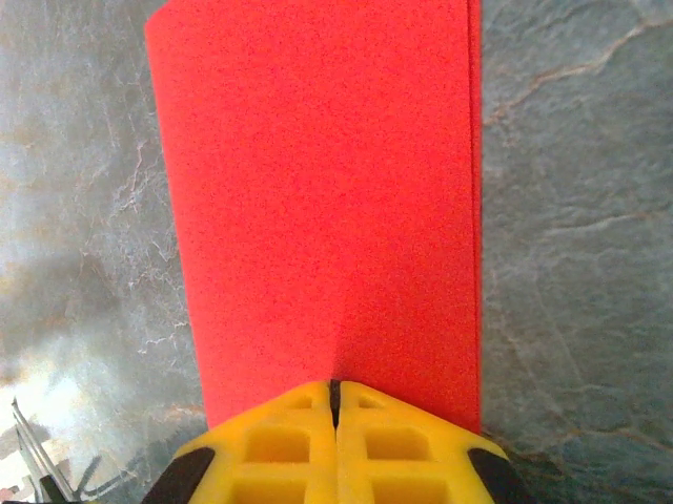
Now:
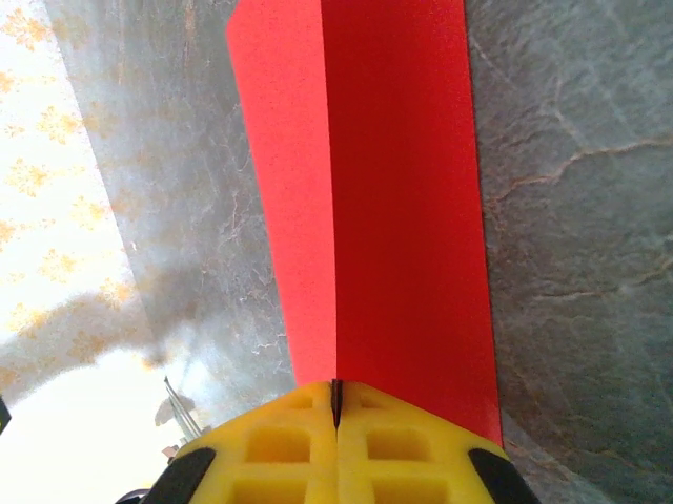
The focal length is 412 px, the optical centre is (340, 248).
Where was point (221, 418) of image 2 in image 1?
[83, 446]
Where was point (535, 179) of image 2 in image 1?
[570, 70]
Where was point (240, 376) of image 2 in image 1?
[116, 385]
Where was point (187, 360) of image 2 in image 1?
[50, 376]
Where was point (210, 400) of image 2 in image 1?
[74, 424]
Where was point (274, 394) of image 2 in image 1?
[161, 403]
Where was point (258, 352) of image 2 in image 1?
[145, 350]
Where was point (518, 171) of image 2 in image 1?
[546, 63]
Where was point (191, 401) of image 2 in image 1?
[48, 429]
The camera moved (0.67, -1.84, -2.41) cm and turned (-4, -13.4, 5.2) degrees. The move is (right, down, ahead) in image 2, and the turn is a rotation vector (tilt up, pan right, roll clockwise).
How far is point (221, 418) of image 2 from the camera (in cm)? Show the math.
Same point in image 1: (83, 446)
Lens distortion: small
With the camera's turn undone = (83, 446) rotated by (4, 13.4, -5.2) degrees = (222, 410)
Disparity in y = 410 - 418 = -8 px, too small to triangulate
Depth ≈ 37.3 cm
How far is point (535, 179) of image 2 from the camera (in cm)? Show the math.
Same point in image 1: (570, 70)
Lens distortion: small
With the camera's turn undone = (570, 70) rotated by (4, 13.4, -5.2) degrees = (708, -32)
Disparity in y = -32 - 179 = -211 px
Pixels from centre = -32 - 248 = -280 px
Depth = (focal length * move down - pixels from centre * move ahead) / disparity = (412 * (-1.84) - (-280) * (-2.41)) / (-211) = (-758.08 - 674.8) / (-211) = -1432.88 / (-211) = 6.8 cm
